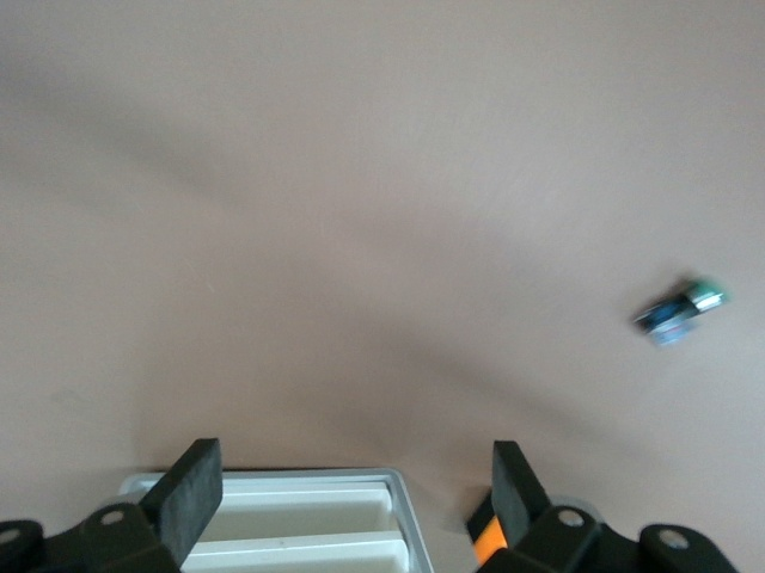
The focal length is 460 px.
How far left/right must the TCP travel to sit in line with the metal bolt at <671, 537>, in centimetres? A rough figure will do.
Right by 7 cm.
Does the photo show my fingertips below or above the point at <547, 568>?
Above.
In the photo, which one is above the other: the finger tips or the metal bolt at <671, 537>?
The finger tips.
